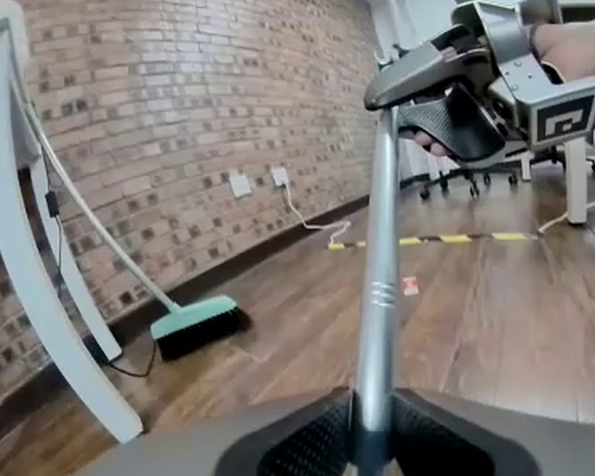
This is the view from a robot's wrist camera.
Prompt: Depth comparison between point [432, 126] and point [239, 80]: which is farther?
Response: point [239, 80]

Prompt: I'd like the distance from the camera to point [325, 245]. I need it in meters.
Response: 1.108

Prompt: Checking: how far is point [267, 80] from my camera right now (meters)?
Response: 1.288

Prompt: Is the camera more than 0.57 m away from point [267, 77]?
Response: yes

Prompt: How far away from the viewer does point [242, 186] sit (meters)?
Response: 1.167

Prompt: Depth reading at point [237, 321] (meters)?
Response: 0.642

